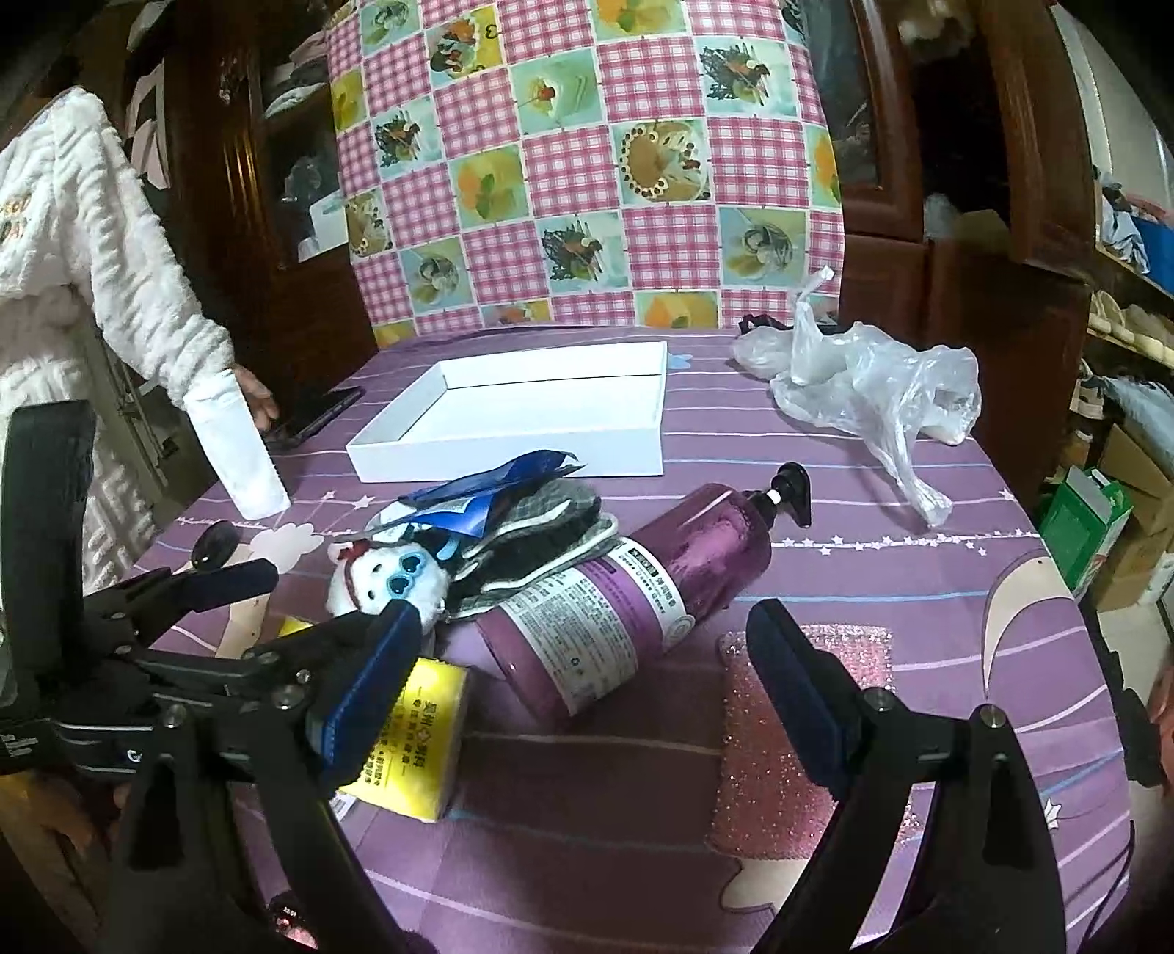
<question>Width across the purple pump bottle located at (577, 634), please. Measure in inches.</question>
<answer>1.9 inches</answer>
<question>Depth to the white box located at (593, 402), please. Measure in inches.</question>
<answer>17.0 inches</answer>
